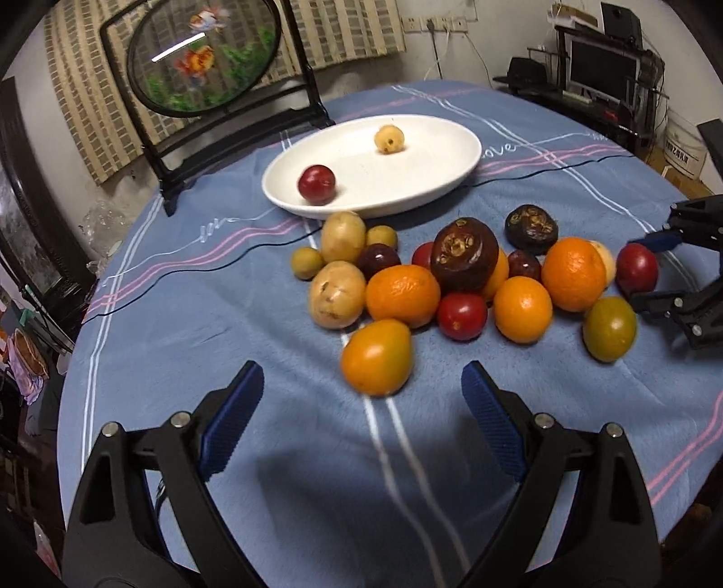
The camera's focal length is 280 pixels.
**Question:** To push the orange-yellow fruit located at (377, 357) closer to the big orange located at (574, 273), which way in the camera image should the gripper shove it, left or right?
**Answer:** right

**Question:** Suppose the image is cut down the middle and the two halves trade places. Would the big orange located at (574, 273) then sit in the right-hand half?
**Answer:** no

